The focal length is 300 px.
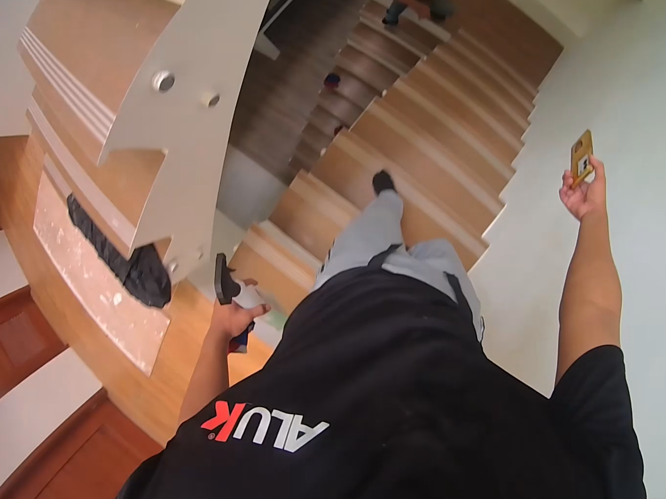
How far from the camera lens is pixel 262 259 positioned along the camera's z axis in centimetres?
108.8

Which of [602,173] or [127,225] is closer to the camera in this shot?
[602,173]

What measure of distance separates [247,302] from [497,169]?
1646 millimetres

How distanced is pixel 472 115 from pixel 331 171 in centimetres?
109.2

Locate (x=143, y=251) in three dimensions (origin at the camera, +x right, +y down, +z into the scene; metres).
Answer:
(-0.577, 0.006, 0.784)

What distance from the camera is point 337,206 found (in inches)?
49.72

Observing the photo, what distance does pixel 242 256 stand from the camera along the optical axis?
3.613ft

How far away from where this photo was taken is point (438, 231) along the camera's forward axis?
1368 millimetres

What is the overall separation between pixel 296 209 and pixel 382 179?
408 millimetres

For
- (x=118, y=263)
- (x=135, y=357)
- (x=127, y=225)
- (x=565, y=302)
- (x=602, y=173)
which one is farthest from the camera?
(x=135, y=357)

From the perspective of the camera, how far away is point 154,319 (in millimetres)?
1097

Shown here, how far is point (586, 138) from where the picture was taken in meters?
0.465

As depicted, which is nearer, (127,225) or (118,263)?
(127,225)

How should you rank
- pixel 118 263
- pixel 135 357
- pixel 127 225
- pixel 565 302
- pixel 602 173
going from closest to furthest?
pixel 565 302 → pixel 602 173 → pixel 127 225 → pixel 118 263 → pixel 135 357

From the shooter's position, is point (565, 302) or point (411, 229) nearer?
point (565, 302)

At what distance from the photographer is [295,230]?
122.9 centimetres

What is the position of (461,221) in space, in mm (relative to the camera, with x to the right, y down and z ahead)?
(648, -144, 1420)

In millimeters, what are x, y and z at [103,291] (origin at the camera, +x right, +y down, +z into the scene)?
(-1118, 197, 1131)

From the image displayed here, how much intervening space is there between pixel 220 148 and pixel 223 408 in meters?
0.661

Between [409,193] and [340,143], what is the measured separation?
1.318 ft

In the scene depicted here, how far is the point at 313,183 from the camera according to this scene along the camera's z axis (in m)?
1.303

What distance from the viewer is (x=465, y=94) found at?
174.5 centimetres

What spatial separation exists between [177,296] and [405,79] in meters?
1.713
